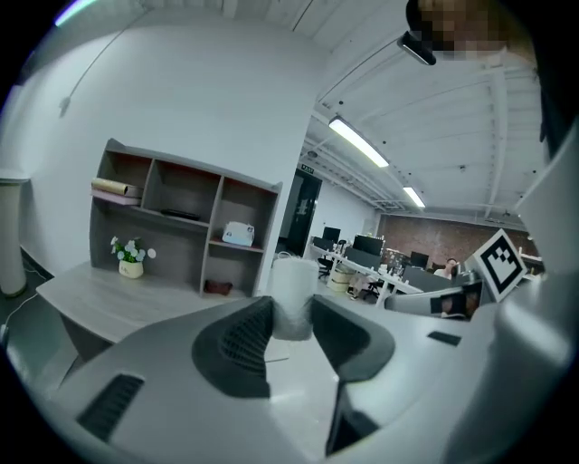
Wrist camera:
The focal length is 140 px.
### In terms of depth, which comes first from the camera: the surface at (367, 185) or the surface at (383, 149)? Tell me briefly.
The surface at (383, 149).

### Need the camera-distance difference: the surface at (354, 197) minus the surface at (248, 279). (in meters) Round it. Tell me briefly.
3.5m.

### Is the camera more than 4.9m away from the surface at (319, 243)? Write 1 for yes and 0 for no.
0

### Please compare the surface at (402, 173) and the surface at (353, 203) and say which is nearer to the camera. Answer in a sentence.
The surface at (402, 173) is nearer the lens.

